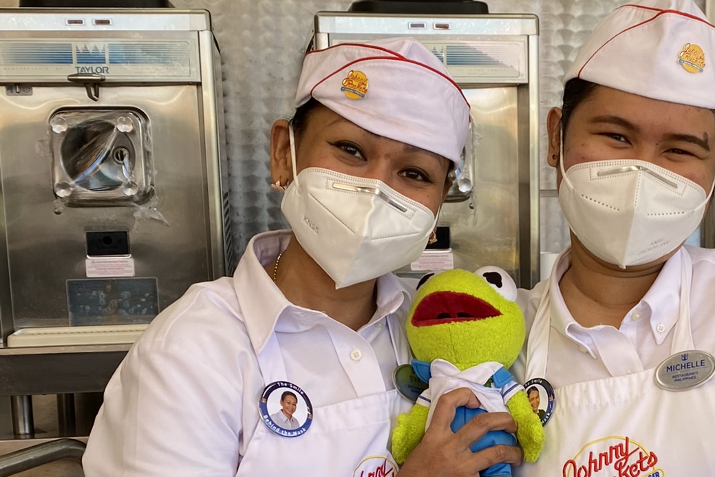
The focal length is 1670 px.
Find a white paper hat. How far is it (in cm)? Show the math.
Pixel: (389, 93)
Opposite edges: (305, 60), (468, 122)
Size in pixels = √((468 − 305)² + (122 − 60)²) = 174 px
Physical size ≈ 17.3 cm
Depth = focal length × physical size ÷ size in pixels = 1670 × 17.3 ÷ 174 = 166.0 cm
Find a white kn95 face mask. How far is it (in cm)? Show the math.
Pixel: (354, 223)
Opposite edges: (283, 193), (422, 252)
Size in pixels = √((422 − 283)² + (252 − 193)²) = 151 px
Physical size ≈ 15.0 cm
Depth = focal length × physical size ÷ size in pixels = 1670 × 15.0 ÷ 151 = 165.9 cm
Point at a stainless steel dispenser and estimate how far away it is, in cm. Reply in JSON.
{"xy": [495, 115], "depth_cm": 338.9}
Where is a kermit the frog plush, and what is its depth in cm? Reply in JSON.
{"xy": [477, 362], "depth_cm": 166.3}
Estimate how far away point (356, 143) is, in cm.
167.6
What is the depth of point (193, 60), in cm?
315.8
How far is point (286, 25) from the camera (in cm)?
367.3
